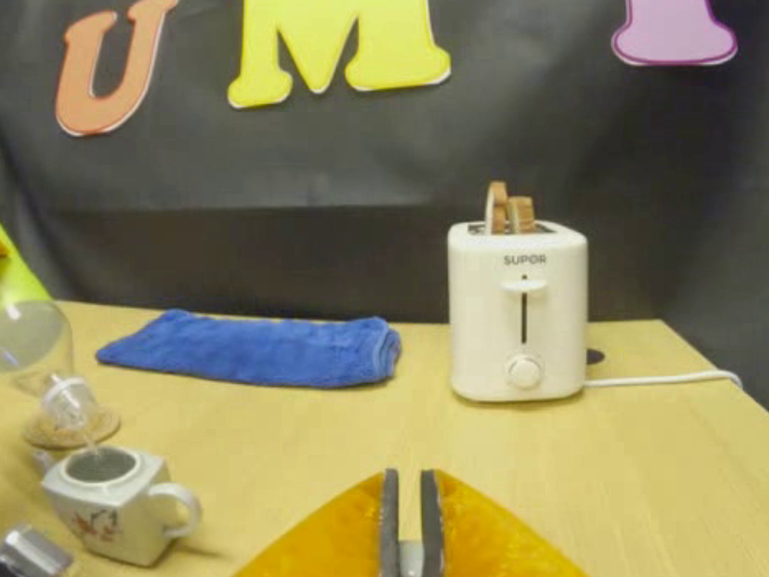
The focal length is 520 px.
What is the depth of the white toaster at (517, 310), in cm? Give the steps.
True size ≈ 11.7 cm
Endpoints: (450, 310), (585, 310)
Size in the image = 585 - 450 = 135 px
Distance = focal length × true size / size in the image = 520 × 11.7 / 135 = 45.1 cm
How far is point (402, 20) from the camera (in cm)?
65.2
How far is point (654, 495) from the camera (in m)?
0.268
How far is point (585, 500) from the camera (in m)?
0.277
